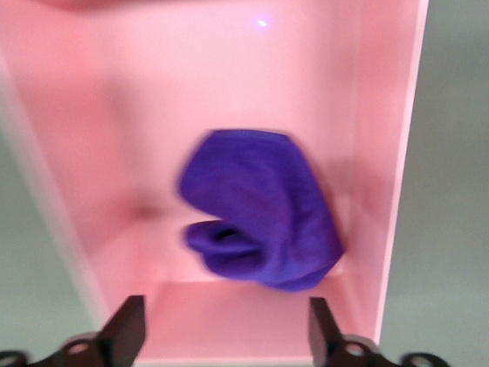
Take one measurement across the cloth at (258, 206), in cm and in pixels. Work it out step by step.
Actual span ≈ 14.9 cm
Edge pixels: (248, 129), (269, 287)
Apparent span = √((269 - 248)² + (287 - 129)²) = 159 px
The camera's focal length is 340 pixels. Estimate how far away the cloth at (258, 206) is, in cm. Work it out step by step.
Depth = focal length × actual span / apparent span = 340 × 14.9 / 159 = 31.9 cm
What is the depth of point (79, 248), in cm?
26.2
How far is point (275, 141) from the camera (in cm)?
31.0
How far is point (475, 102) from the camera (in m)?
0.290
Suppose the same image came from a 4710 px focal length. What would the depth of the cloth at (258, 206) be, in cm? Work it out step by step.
Depth = focal length × actual span / apparent span = 4710 × 14.9 / 159 = 441.4 cm
